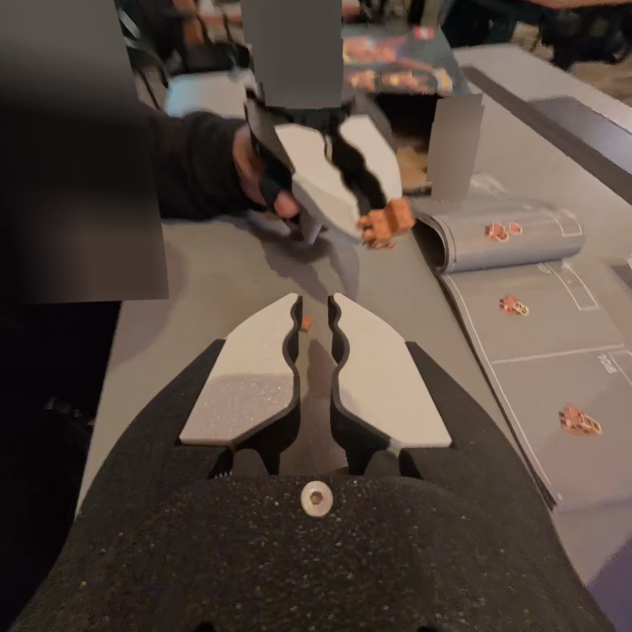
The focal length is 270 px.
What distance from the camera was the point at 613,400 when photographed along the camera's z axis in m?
0.194

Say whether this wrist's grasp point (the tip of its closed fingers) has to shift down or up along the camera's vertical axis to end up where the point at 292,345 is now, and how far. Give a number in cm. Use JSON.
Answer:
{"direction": "down", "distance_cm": 2.1}

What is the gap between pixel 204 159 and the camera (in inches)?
10.33

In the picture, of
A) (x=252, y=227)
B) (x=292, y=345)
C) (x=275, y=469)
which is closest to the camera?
(x=292, y=345)

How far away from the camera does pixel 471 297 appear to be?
0.776ft

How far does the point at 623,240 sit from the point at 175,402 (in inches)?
16.91

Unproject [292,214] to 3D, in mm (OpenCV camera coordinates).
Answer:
(-16, -67, 176)

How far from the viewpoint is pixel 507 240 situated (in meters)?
0.235

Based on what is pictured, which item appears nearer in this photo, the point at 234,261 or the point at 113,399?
the point at 113,399

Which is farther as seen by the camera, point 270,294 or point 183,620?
point 270,294

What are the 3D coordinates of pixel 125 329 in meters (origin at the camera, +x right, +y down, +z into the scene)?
(-0.169, 0.012, 0.235)

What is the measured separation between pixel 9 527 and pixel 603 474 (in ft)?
1.164

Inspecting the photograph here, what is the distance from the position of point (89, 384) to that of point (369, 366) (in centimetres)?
24.6

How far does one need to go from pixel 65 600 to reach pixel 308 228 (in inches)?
7.18

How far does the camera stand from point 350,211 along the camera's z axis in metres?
0.146

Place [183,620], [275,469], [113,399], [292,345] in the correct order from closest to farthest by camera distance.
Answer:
[183,620], [292,345], [275,469], [113,399]

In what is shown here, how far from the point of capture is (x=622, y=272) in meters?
0.257

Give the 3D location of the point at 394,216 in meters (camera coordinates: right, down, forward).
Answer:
(0.040, -0.050, 0.134)

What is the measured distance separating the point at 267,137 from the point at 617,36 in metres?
3.050

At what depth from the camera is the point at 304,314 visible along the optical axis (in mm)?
241

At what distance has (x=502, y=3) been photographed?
175.5 cm

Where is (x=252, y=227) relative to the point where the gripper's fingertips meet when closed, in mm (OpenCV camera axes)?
(-73, -92, 160)

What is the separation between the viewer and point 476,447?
63mm

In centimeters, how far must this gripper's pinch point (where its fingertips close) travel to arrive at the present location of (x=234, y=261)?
16.4

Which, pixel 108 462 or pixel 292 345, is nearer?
pixel 108 462

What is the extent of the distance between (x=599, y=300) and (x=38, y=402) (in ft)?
1.467

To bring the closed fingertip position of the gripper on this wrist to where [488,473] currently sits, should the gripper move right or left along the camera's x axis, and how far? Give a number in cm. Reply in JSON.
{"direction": "right", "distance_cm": 3.8}
